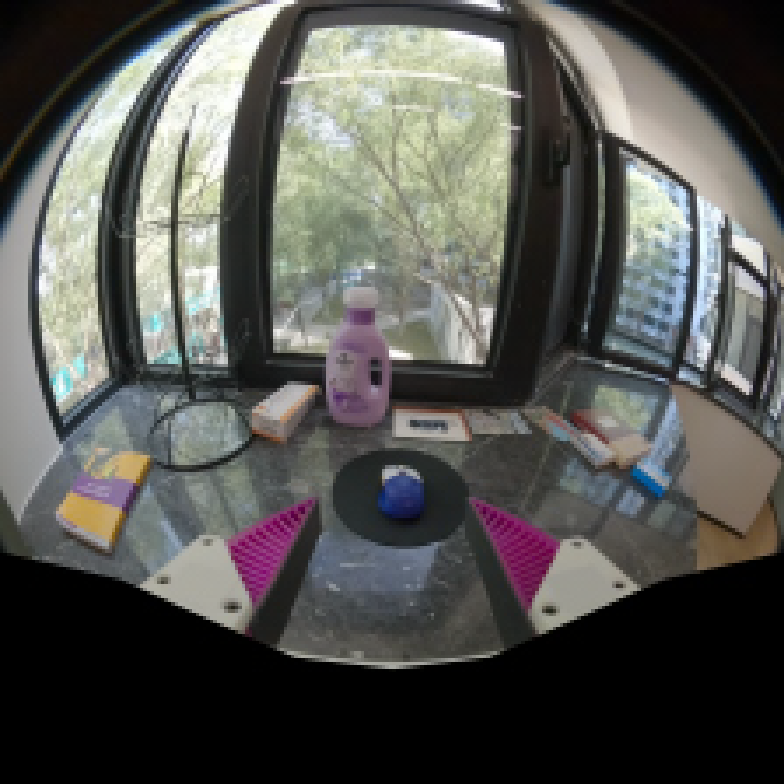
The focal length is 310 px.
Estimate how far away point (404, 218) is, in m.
0.59
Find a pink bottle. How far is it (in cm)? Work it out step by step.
Location: (351, 397)
Endpoints: (358, 288), (358, 425)
Size in the image = 425 - 288 = 137 px
Physical size ≈ 26.5 cm
Depth = focal length × physical size / size in the image = 310 × 26.5 / 137 = 60.0 cm
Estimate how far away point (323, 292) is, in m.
0.67
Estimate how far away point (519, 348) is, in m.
0.67
